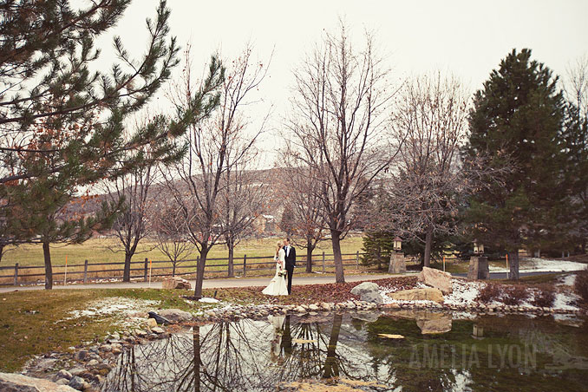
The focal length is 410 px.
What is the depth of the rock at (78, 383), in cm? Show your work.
Opposite edges: (69, 380), (85, 388)
Physical size: about 26.2 cm
Size in pixels = sqrt((85 - 69)^2 + (388 - 380)^2) = 18 px
Distance = focal length * physical size / size in pixels = 410 * 26.2 / 18 = 596.8 cm
